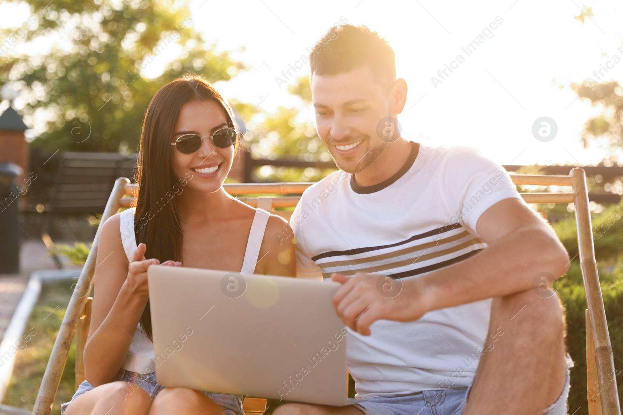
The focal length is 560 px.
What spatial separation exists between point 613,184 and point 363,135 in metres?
5.43

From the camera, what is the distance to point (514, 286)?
1.46 m

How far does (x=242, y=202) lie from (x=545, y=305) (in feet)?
4.51

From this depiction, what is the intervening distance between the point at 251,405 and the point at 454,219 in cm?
115

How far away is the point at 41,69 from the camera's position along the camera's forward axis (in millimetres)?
14812

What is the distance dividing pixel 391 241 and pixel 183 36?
15.4 m

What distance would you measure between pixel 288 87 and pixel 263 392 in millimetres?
18818

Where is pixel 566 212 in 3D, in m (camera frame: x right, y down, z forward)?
(1.88, 0.03, 4.16)

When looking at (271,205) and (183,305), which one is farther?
(271,205)

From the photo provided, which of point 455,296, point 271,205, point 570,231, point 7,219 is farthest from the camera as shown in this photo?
point 7,219

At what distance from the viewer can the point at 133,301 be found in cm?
183

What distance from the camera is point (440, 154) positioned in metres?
2.05

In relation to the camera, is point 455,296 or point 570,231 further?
point 570,231

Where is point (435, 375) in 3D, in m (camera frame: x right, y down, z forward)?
(0.41, 0.56, 1.86)

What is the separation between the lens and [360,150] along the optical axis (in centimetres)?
207

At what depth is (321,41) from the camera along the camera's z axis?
7.11ft

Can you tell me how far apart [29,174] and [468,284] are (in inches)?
443

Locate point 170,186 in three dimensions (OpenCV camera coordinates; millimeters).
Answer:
(-562, -85, 2250)

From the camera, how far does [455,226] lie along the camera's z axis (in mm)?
1981

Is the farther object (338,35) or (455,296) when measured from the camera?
(338,35)

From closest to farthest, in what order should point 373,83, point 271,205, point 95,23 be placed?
point 373,83
point 271,205
point 95,23

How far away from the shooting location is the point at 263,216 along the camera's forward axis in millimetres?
2309

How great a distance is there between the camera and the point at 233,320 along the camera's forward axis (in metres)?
1.47
